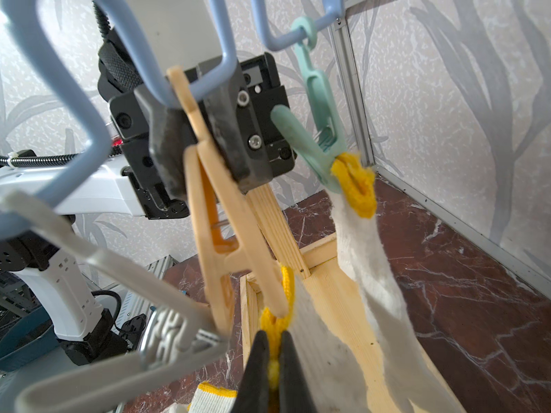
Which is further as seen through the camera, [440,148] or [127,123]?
[440,148]

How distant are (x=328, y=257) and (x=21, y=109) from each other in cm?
78.5

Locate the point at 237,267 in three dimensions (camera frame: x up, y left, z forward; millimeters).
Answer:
(-18, 12, 71)

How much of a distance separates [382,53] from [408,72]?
7.8 cm

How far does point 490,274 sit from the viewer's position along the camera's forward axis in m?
0.356

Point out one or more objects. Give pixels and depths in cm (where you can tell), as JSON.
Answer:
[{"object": "white knitted glove", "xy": [324, 343]}, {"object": "mint green plastic peg", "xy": [321, 107]}, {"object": "beige plastic clothes peg", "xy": [230, 259], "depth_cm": 7.0}]

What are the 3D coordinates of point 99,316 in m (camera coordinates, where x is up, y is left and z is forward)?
(-0.210, 0.362, 0.467)

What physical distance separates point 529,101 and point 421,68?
0.557ft

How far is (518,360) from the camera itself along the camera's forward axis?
27.8 cm

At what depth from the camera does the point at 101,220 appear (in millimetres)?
704

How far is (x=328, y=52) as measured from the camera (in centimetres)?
59.1

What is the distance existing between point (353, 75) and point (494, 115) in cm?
35.7

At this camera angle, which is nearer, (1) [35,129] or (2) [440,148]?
(2) [440,148]

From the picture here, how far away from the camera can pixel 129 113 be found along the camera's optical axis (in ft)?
0.409

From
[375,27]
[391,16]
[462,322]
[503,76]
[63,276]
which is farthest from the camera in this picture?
[375,27]

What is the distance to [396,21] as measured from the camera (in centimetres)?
40.5

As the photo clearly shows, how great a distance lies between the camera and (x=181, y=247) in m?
0.792

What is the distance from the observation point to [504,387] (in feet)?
0.874
